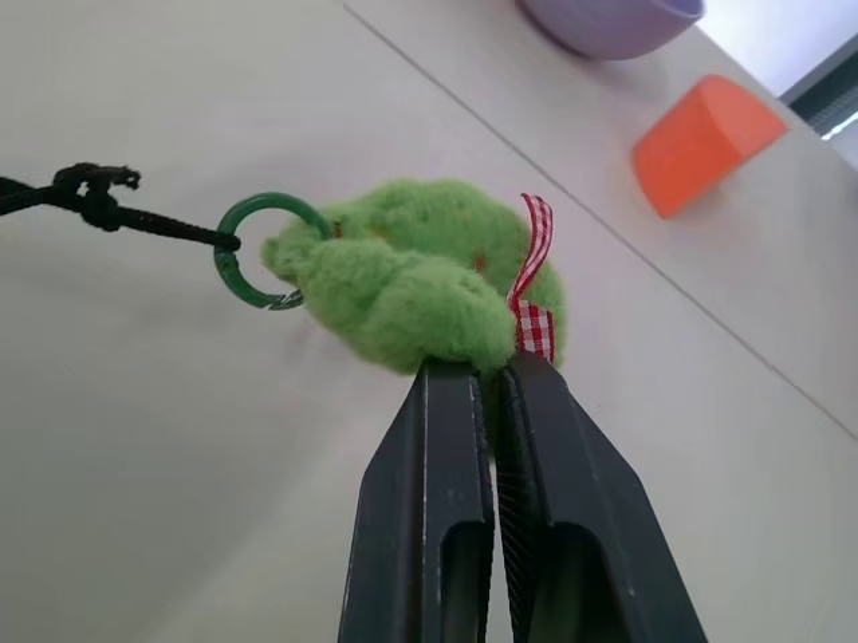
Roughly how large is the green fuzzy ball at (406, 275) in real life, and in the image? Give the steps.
Actual size ≈ 5.1 cm
Edge pixels: (278, 275), (515, 275)
Size in pixels = 515 - 278 = 237 px
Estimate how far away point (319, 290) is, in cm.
9.7
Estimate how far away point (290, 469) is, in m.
0.140
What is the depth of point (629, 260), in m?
0.285
